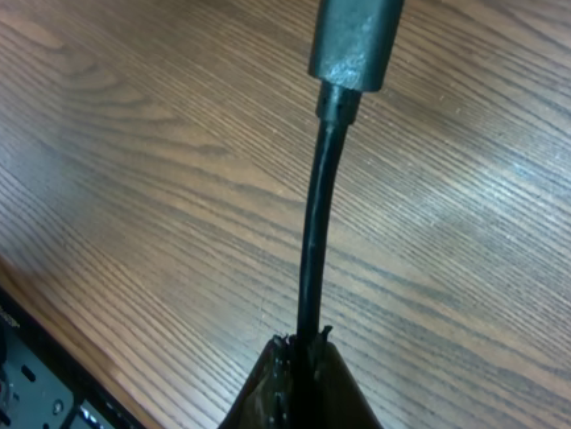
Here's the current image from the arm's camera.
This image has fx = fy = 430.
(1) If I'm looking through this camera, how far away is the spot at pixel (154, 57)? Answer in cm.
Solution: 33.2
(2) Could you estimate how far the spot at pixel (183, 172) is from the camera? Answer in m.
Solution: 0.318
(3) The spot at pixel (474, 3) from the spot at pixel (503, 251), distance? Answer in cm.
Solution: 15.1
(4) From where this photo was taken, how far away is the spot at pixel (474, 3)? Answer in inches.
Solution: 9.9
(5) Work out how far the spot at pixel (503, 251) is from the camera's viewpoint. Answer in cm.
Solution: 23.9
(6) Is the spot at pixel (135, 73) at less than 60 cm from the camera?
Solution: yes
